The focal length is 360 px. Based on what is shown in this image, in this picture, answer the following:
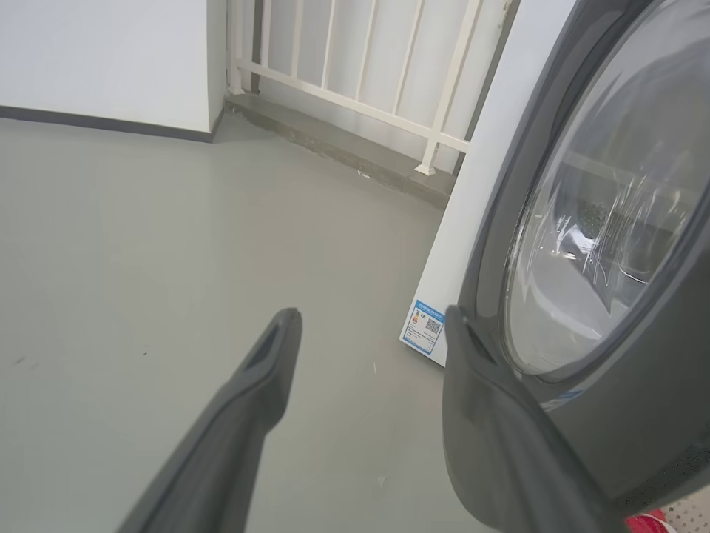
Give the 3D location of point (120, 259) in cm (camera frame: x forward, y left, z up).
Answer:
(84.4, 53.6, 1.6)

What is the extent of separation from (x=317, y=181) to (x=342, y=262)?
529 mm

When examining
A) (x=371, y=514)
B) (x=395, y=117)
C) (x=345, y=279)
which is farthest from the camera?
(x=395, y=117)

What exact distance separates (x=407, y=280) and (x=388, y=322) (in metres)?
0.202

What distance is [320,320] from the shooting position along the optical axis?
82.7 centimetres

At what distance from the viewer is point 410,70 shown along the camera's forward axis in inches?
56.27

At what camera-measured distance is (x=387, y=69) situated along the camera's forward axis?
1.472m

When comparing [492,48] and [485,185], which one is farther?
[492,48]

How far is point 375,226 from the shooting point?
1252mm

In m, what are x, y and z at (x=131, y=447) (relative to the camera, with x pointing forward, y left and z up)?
(0.521, 0.326, -0.264)

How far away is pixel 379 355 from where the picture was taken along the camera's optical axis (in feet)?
2.562

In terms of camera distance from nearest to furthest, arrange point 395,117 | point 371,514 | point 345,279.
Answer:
point 371,514
point 345,279
point 395,117

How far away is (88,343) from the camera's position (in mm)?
643

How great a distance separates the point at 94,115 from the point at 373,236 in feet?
3.814

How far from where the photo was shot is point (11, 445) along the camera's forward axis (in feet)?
1.587

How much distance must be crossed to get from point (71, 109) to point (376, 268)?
129.2cm

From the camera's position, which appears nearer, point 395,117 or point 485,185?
point 485,185

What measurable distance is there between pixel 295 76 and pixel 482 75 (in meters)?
0.830

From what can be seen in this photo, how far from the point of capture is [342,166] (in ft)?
5.300

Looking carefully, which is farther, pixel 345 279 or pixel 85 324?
pixel 345 279

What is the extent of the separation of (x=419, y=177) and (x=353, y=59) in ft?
1.837

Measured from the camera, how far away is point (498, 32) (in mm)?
1257

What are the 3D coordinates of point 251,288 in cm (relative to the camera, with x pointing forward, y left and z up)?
(86.4, 24.4, -5.2)
